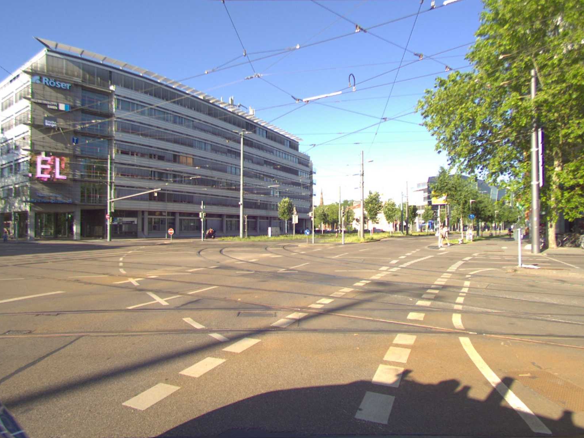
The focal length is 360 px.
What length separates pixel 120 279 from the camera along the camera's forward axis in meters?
10.4

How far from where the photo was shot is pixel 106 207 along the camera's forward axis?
50758mm

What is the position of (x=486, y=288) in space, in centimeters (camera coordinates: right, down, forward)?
(451, 157, 867)

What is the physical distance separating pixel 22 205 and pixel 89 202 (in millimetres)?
10031

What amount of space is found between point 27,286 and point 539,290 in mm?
12329

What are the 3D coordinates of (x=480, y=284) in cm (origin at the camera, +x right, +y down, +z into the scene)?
(467, 158, 923)

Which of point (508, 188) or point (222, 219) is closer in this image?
point (508, 188)

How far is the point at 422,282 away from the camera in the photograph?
9.70 m

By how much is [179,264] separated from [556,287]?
12669 mm

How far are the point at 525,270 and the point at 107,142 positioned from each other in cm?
5534

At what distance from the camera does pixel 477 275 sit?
10.9 m

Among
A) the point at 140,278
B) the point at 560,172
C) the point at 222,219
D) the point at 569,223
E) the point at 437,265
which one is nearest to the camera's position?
the point at 140,278

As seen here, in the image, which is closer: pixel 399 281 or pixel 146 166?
pixel 399 281

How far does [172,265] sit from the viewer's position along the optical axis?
1430 centimetres

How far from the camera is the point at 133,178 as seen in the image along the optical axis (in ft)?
179

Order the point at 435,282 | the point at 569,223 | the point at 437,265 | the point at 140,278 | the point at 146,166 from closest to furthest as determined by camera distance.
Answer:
1. the point at 435,282
2. the point at 140,278
3. the point at 437,265
4. the point at 569,223
5. the point at 146,166

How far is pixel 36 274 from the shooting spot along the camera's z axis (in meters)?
11.8

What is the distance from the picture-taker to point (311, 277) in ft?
34.9

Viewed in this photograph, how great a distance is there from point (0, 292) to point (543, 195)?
28608 millimetres

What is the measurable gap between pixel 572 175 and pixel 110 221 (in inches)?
1972

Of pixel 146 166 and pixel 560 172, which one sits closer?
pixel 560 172

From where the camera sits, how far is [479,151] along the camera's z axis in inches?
1216

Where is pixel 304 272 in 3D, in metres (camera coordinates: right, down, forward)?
(0.39, 1.67, 11.65)
